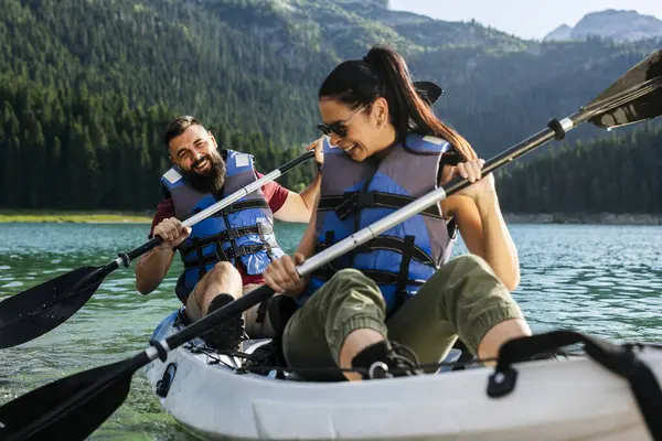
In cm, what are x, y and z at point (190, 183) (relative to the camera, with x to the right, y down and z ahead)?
(-117, -31, 626)

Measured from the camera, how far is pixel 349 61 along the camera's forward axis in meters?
3.60

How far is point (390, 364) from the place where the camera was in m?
2.96

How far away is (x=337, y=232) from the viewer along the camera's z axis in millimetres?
3941

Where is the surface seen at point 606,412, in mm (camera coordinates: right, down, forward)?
(896, 626, 2451)

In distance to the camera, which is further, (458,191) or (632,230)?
(632,230)

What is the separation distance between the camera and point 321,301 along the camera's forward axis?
3.34m

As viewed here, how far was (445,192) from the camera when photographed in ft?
11.8

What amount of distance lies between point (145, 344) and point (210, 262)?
11.0ft

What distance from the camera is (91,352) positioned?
8234 mm

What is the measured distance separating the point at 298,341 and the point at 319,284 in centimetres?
34

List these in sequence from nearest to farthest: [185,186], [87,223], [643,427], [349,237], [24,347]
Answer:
[643,427] < [349,237] < [185,186] < [24,347] < [87,223]

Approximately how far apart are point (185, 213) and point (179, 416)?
2061 mm

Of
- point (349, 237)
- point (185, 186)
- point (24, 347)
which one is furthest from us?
point (24, 347)

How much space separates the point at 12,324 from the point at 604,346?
5635mm

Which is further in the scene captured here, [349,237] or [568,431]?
[349,237]

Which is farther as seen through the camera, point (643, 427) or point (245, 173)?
point (245, 173)

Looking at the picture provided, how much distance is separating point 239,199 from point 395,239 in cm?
269

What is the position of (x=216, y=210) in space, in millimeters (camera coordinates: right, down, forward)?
(-903, -83, 5957)

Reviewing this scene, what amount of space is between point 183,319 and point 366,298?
10.2ft

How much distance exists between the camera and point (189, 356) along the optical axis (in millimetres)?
4875

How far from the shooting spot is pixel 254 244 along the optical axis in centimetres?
608

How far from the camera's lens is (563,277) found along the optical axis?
20.4 m
